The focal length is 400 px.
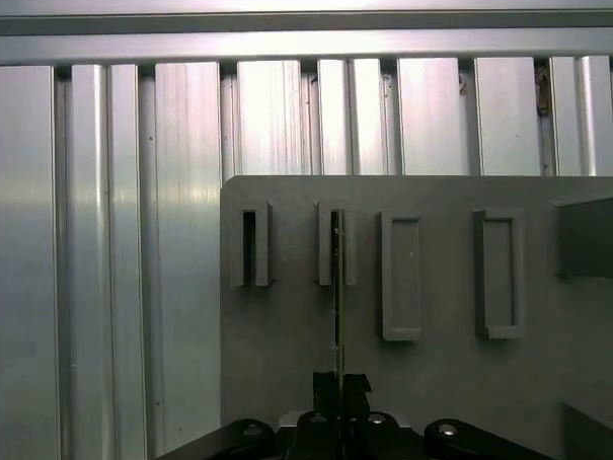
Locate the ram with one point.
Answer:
(338, 300)

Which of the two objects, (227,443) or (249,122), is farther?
(249,122)

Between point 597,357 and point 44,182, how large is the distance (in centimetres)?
27.9

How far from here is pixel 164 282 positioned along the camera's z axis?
0.192m

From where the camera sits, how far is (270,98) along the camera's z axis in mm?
198

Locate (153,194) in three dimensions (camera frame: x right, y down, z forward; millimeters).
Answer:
(-74, -17, 196)

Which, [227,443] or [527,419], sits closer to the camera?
[227,443]

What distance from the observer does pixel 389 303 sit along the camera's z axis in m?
0.177

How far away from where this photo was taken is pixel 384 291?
0.580ft

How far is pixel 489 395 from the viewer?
0.185m

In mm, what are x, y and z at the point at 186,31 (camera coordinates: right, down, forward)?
(-60, -99, 200)

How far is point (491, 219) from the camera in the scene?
0.179 meters

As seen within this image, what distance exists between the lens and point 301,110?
0.200 m

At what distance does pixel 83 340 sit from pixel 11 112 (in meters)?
0.116

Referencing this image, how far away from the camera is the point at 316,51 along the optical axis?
0.654ft

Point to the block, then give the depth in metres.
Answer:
(323, 248), 0.174 metres

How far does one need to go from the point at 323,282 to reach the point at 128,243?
9.6 centimetres

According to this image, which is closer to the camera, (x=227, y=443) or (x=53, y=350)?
(x=227, y=443)

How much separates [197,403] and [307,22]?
0.194m
